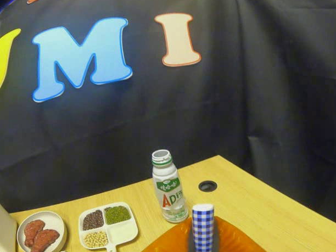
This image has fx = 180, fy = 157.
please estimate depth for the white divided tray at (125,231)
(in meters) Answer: 0.329
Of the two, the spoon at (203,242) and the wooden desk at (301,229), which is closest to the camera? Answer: spoon
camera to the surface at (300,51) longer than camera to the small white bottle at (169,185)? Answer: Yes.
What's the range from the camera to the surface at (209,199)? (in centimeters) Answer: 41.2
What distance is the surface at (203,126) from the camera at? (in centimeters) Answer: 75.1
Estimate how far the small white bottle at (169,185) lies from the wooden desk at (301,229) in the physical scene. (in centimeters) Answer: 30.0
